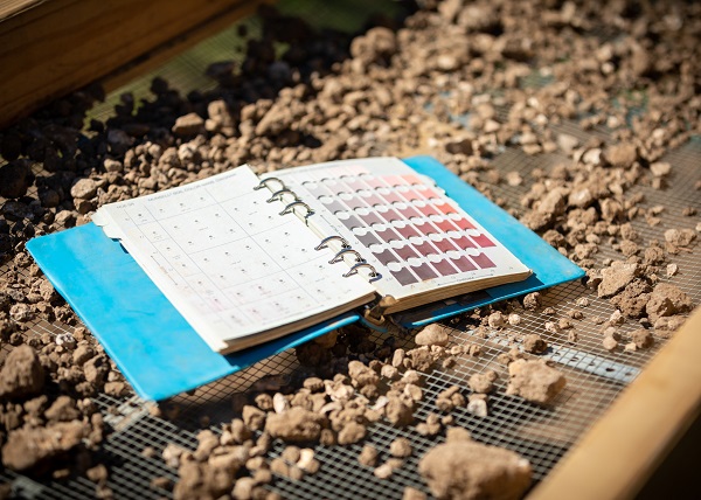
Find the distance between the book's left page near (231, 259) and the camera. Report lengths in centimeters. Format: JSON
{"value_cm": 86.1}
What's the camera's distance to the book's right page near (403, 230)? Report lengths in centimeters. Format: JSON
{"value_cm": 90.8}
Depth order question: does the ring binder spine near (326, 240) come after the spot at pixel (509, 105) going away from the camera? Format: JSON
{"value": false}
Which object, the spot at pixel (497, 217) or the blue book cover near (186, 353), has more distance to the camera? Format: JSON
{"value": "spot at pixel (497, 217)"}
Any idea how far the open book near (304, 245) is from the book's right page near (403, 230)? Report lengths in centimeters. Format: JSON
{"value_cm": 7.7}
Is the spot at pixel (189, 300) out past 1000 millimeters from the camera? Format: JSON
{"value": false}
